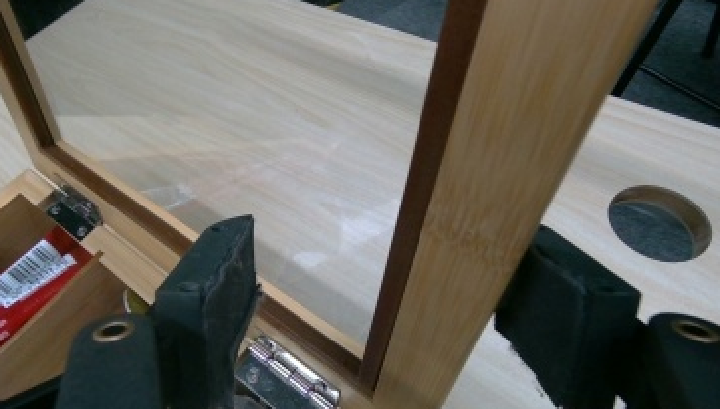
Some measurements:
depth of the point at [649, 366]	6.4 cm
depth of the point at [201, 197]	28.6 cm
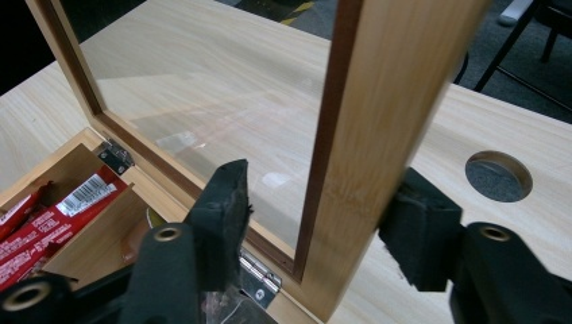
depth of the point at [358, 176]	6.8 cm
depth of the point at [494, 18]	128.1 cm
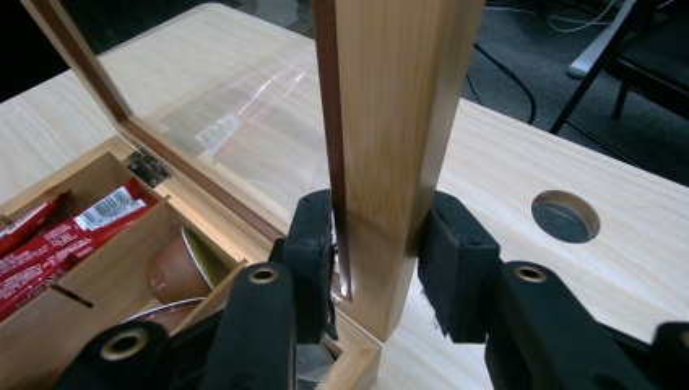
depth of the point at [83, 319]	20.3 cm
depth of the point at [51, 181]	22.3 cm
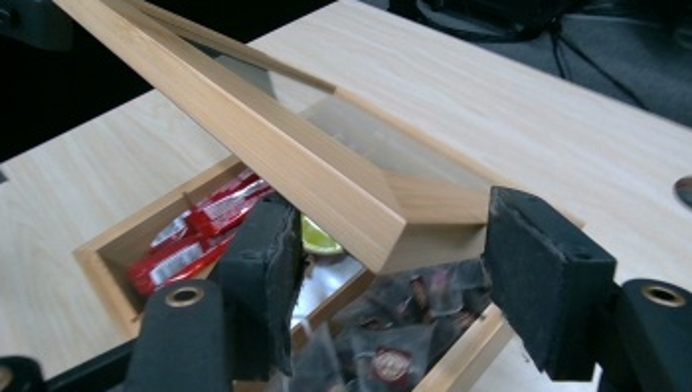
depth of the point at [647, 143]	41.3 cm
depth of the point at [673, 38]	163.9 cm
